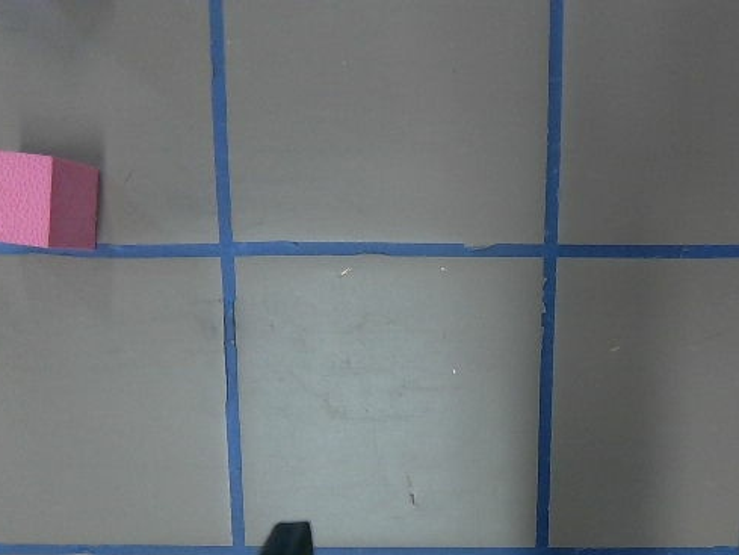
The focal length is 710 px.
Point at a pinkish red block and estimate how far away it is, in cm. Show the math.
Position in the image: (37, 200)
Opposite edges: (35, 245), (39, 156)
Span in the image = √((39 - 35)² + (245 - 156)²) = 89 px
Real span ≈ 5.7 cm
Depth = focal length × real span / span in the image = 710 × 5.7 / 89 = 45.5 cm
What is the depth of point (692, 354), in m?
0.539
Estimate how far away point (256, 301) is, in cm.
52.9
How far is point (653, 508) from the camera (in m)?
0.558
